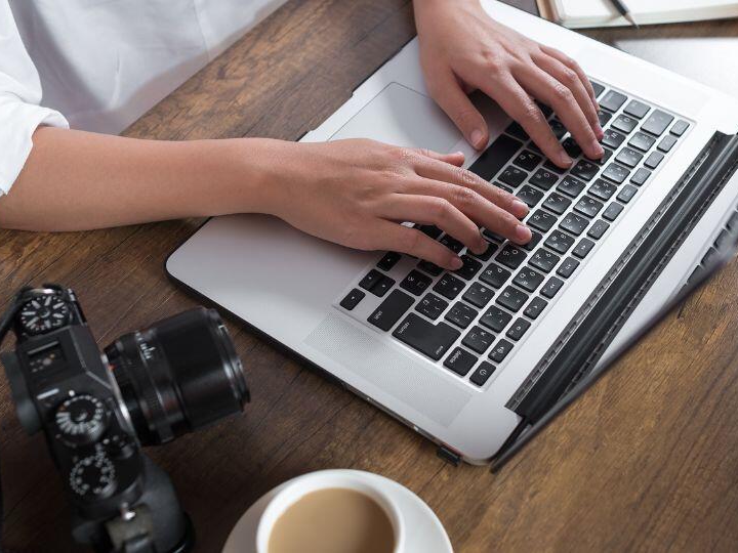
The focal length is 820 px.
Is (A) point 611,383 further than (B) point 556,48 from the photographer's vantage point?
No

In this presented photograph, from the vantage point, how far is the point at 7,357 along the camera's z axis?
0.47 metres

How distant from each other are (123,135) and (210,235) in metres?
0.15

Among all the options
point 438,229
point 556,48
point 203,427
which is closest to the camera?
point 203,427

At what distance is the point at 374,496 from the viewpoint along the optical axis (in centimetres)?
46

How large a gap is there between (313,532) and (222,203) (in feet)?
0.99

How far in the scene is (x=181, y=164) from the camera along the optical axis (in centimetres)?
67

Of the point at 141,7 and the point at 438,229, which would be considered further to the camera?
the point at 141,7

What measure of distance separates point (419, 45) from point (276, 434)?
16.2 inches

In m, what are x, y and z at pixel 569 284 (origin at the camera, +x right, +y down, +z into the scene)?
(0.15, 0.01, 0.63)

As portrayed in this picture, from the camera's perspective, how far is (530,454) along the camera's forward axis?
22.3 inches

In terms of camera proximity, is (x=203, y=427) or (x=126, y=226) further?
(x=126, y=226)

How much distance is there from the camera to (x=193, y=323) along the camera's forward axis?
501 mm

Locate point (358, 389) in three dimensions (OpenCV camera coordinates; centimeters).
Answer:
(-1, 8, 58)

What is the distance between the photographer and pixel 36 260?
0.67 meters

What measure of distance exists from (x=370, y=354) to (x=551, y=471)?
15 centimetres

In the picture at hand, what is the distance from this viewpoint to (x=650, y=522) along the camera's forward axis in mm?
542

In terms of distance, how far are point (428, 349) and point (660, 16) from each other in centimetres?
45

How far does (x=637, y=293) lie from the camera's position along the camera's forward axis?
1.92 feet

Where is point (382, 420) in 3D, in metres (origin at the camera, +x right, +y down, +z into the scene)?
(0.01, 0.10, 0.58)

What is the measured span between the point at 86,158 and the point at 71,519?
11.4 inches

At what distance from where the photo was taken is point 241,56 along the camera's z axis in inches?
31.0

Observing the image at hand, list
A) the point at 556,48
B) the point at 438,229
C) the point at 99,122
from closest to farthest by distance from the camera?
the point at 438,229 < the point at 556,48 < the point at 99,122
